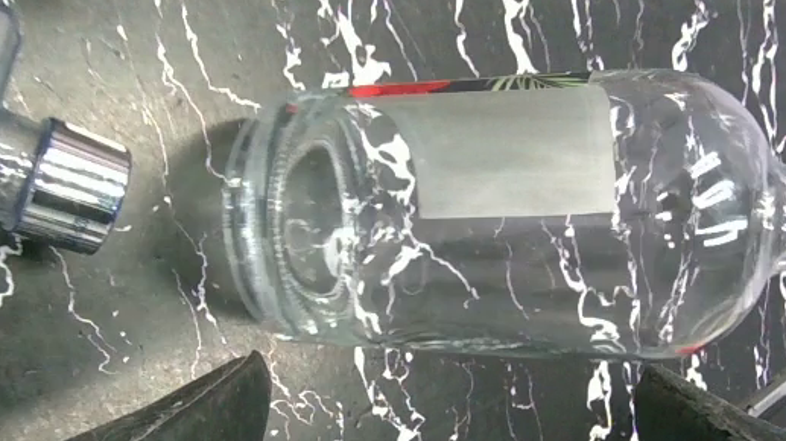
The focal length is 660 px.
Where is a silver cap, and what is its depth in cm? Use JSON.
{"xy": [81, 160], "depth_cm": 17.6}
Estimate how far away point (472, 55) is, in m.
0.327
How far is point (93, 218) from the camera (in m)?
0.180
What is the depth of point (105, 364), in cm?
23.0
